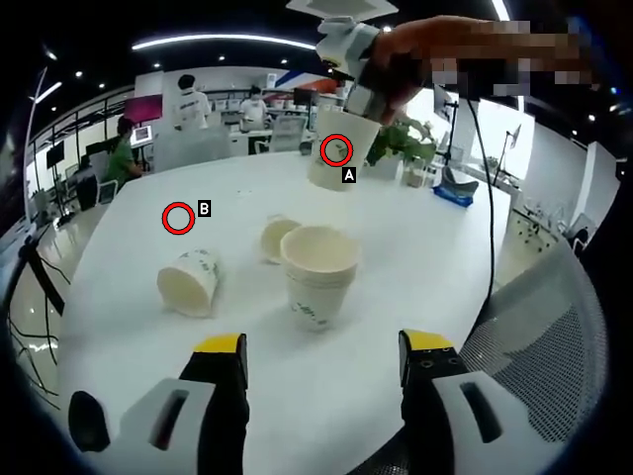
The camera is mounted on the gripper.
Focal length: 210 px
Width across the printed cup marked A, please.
A gripper closing on the printed cup marked A needs an opening of about 0.055 meters.
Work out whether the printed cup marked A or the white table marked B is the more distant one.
Comparing the white table marked B and the printed cup marked A, the more distant object is the white table.
